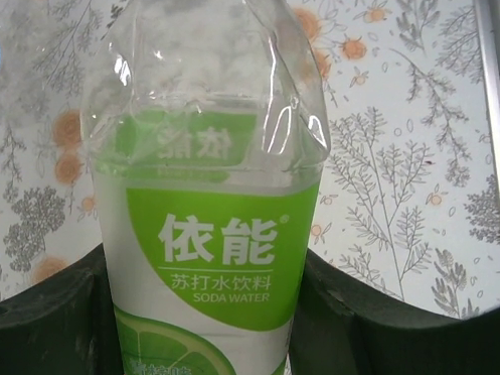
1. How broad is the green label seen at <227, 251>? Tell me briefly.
3.9 cm or so.
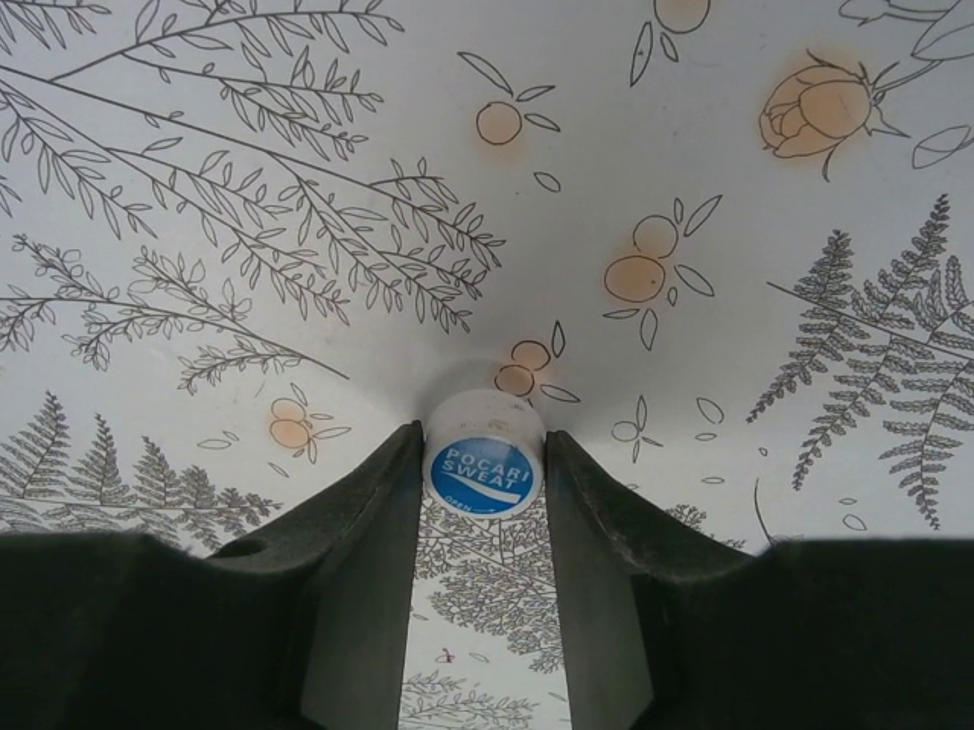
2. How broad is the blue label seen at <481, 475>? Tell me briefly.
2.4 cm or so.
